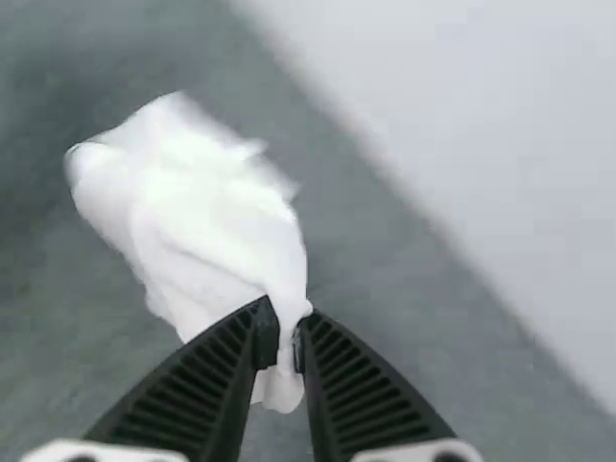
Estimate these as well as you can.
Input: Do you think the spot at (66,285) or the spot at (563,181) is closer to the camera?
Output: the spot at (66,285)
Input: Is the spot at (266,112) nearer to the point the photo was taken from than the spot at (83,410)? Write 1 for yes and 0 for no.
Output: 0
Input: Give the depth of the spot at (610,35) relative to the camera.
Output: roughly 325 mm
Input: Estimate the real-world distance between the spot at (266,112) and the spot at (83,410).
Output: roughly 281 mm
